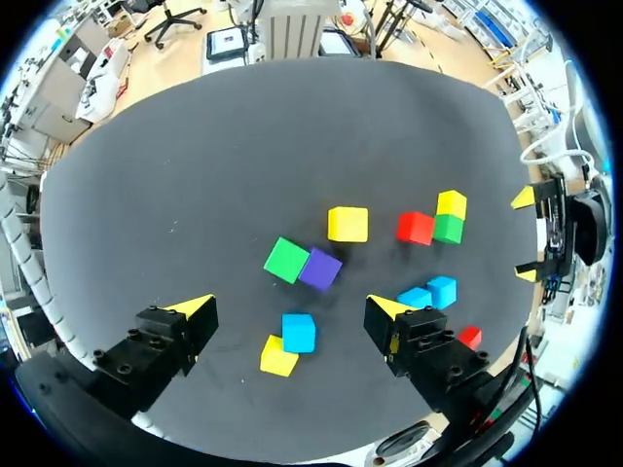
Q1. Is the green cube near column 286, row 260 broader than 6 cm?
A1. no

Q2. Compared to the blue cube near column 297, row 328, is the red cube near column 416, row 228 more to the left or to the right in this photo?
A2. right

Q3. If the robot picked up the red cube near column 416, row 228, would it need to carry it left or right to reach the green cube near column 286, row 260?
A3. left

Q4. In the image, is the blue cube near column 297, row 328 up or down from the red cube near column 416, row 228?
A4. down

